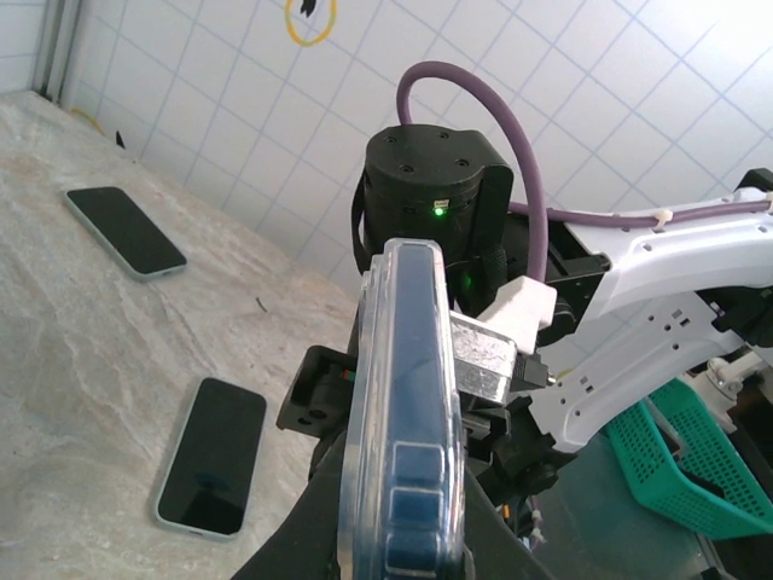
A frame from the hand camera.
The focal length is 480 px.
[request] Turned upside down by a half turn, would the image show the teal basket at (658,486) in its right half?
[reply] No
[request] Which half of a non-mirrored copy of this photo contains the part of the teal basket at (658,486), right or left?
[reply] Right
